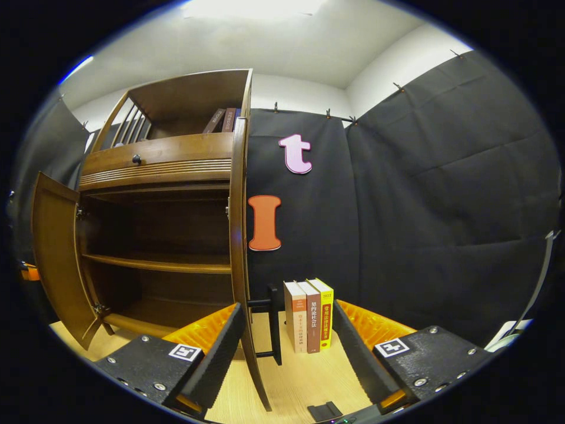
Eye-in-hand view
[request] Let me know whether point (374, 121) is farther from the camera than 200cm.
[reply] No
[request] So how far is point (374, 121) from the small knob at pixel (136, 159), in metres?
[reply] 1.288m
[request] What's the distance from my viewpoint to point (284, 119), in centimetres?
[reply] 111.4cm
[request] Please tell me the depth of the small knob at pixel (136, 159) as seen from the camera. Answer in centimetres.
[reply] 36.3cm
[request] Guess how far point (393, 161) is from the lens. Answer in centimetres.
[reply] 85.7cm
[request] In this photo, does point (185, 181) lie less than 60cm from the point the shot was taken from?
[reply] Yes
